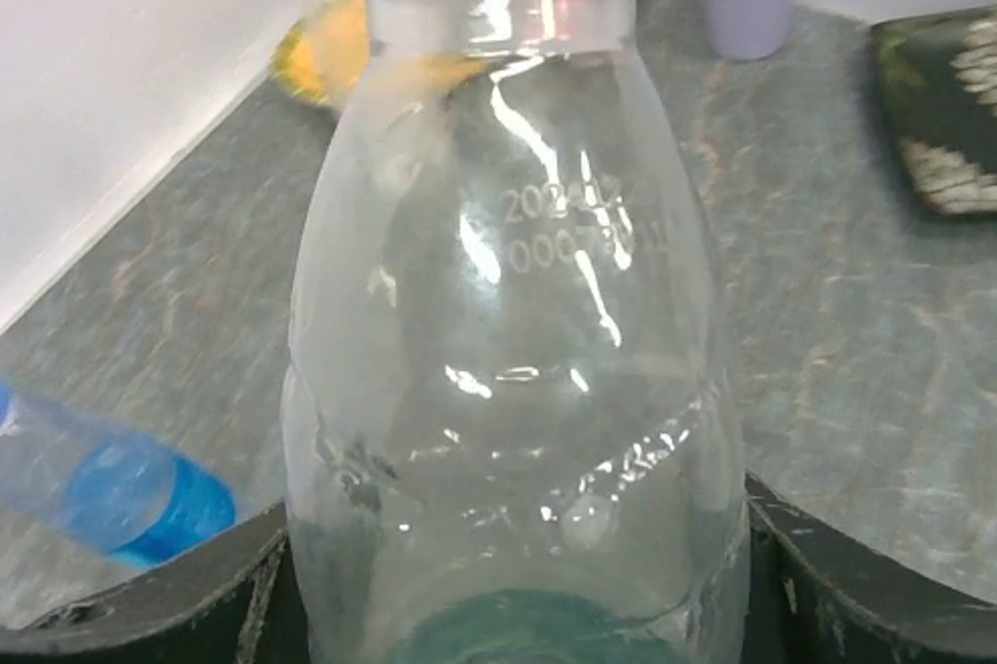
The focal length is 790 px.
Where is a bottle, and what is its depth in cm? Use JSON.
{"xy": [99, 483], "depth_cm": 36.3}
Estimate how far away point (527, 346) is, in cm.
7.8
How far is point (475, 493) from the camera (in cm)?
7.8
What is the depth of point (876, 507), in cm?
44.4
